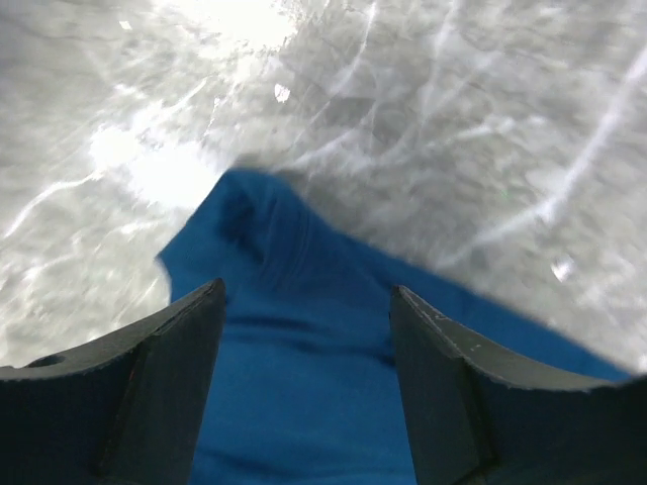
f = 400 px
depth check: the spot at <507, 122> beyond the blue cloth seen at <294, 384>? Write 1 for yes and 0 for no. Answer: 0
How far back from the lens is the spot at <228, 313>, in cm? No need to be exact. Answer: 21cm, roughly.
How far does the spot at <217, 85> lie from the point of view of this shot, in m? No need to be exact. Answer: The spot at <217, 85> sits about 0.17m away.
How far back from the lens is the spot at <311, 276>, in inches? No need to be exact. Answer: Maybe 8in.
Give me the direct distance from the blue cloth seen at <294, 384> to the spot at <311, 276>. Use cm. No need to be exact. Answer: I'd say 7cm.
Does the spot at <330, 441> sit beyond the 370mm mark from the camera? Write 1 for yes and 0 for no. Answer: 0
